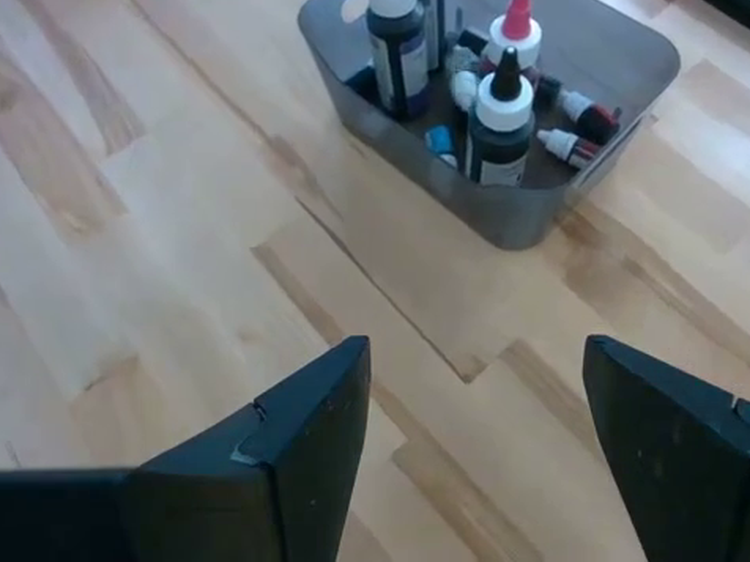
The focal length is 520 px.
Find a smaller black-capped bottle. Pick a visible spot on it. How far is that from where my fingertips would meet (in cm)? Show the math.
Where the fingertips would meet: at (490, 365), depth ≈ 10.9 cm
Smaller black-capped bottle: at (500, 126), depth ≈ 25.9 cm
Forward = object depth − fingertip depth = 25.9 − 10.9 = 15.0 cm
Right of the fingertips ≈ 2.0 cm
Down from the fingertips ≈ -9.5 cm
Straight-line distance = √(forward² + right² + down²) = √(15.0² + 2.0² + (-9.5)²) = 17.9 cm
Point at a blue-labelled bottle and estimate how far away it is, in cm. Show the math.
Position in the image: (405, 27)
Opposite edges: (374, 59), (425, 53)
Size in pixels = √((425 − 374)² + (59 − 53)²) = 51 px
True size ≈ 3.3 cm
Distance = focal length × true size ÷ size in pixels = 520 × 3.3 ÷ 51 = 33.6 cm
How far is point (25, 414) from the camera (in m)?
0.288
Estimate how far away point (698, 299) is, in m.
0.315
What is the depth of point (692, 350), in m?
0.302
